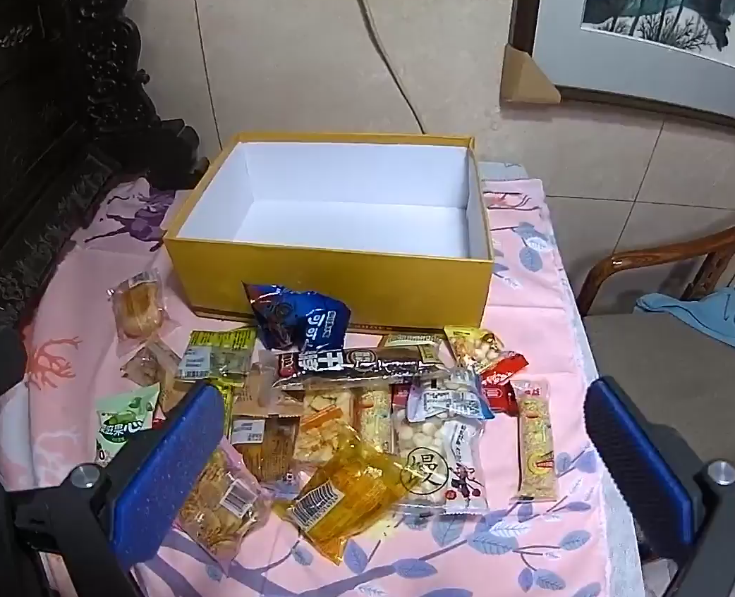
The depth of pixel (61,290) is 509 mm.
The depth of pixel (527,591) is 284 mm.
The depth of pixel (375,155) is 552 mm.
The depth of pixel (55,189) is 519 mm.
The depth of pixel (534,361) is 437 mm.
